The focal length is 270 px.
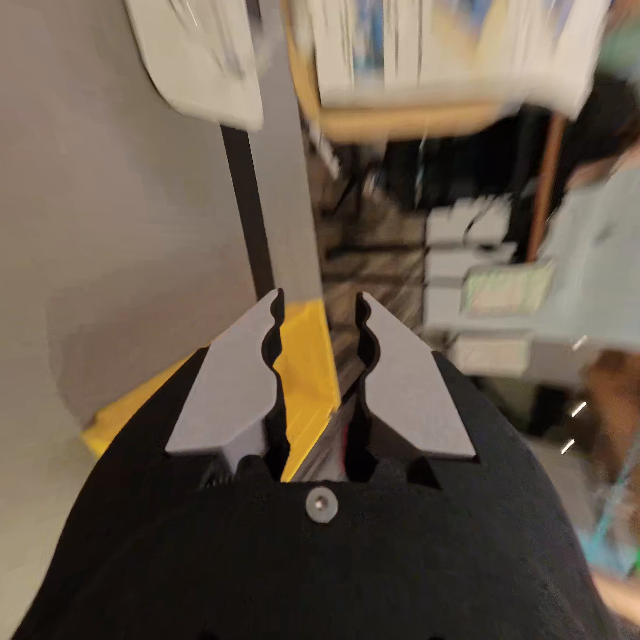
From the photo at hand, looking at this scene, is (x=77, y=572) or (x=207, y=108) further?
(x=207, y=108)

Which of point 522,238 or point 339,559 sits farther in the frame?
point 522,238

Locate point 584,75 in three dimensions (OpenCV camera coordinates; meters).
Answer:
(0.343, -0.318, 0.349)

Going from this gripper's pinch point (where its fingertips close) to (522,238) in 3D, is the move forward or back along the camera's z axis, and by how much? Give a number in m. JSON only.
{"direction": "forward", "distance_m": 1.118}

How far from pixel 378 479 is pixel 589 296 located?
4.879m

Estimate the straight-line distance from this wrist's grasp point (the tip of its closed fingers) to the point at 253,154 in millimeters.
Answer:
355

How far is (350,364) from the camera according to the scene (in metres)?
2.494

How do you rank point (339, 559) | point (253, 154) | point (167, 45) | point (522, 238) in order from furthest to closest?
1. point (522, 238)
2. point (253, 154)
3. point (167, 45)
4. point (339, 559)

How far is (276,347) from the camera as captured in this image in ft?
0.349

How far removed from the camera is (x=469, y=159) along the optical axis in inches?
62.33

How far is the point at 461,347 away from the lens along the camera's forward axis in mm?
1423

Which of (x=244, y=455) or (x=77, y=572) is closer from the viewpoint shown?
(x=77, y=572)

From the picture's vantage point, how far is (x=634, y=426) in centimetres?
434.4

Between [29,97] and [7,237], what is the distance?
11.2cm

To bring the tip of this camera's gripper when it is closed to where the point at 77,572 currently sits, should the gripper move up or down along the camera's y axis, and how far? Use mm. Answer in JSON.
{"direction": "down", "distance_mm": 57}

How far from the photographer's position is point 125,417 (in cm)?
25.2

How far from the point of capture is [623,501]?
367.8cm

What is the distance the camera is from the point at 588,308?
351.6cm

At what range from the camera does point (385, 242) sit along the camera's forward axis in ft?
9.490

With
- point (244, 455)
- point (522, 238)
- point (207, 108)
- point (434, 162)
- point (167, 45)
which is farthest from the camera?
point (434, 162)

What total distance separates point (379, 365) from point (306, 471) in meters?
2.265

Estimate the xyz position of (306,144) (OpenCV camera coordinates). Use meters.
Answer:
(-0.080, -1.041, 1.596)

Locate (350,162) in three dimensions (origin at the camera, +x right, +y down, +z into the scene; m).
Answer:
(0.202, -1.056, 1.800)

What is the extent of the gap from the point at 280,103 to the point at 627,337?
198.44 inches

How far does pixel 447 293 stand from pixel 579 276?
1568 mm

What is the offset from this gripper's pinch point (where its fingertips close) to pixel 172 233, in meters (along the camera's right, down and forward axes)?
(-0.174, -0.087, 0.162)

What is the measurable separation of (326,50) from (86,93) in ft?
0.708
